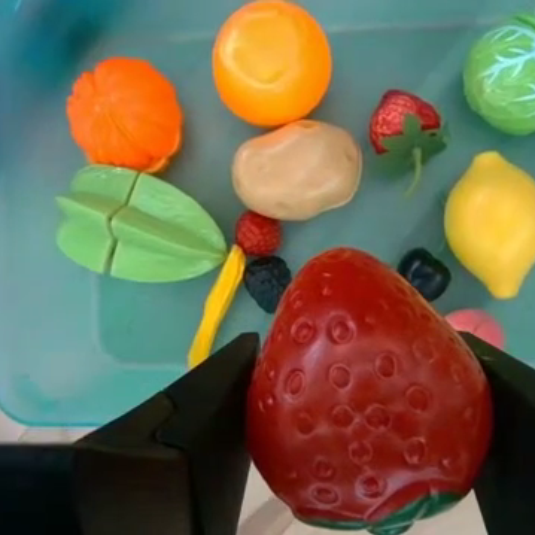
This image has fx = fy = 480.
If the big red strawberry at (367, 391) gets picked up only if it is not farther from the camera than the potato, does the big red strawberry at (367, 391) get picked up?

yes

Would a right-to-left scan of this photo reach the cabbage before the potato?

yes

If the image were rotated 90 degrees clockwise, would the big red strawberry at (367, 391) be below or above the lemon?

above

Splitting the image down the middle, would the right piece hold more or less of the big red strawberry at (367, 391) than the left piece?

more

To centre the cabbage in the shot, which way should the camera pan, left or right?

right

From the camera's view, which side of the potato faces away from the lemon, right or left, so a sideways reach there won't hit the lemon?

left

